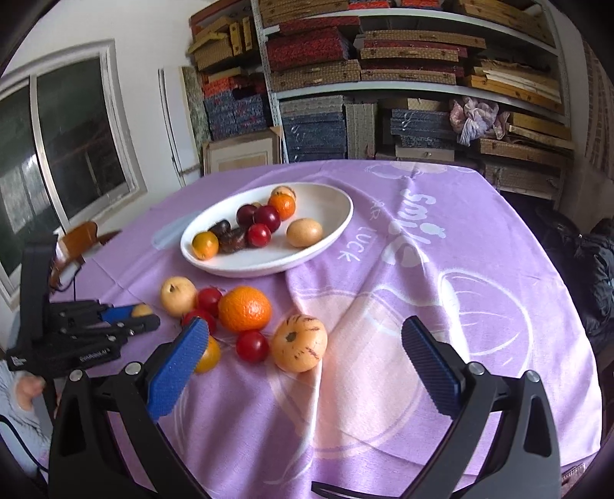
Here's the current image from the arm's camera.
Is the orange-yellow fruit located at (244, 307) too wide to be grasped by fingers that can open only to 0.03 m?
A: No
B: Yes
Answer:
B
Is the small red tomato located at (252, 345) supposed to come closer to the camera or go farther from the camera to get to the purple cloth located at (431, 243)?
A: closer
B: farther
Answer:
B
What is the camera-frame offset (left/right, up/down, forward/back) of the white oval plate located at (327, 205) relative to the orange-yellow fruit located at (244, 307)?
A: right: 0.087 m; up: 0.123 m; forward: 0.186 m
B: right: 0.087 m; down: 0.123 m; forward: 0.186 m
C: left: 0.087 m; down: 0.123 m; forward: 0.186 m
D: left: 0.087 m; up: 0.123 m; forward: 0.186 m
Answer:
A
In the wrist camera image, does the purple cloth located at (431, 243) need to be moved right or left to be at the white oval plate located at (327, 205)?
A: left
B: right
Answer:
A
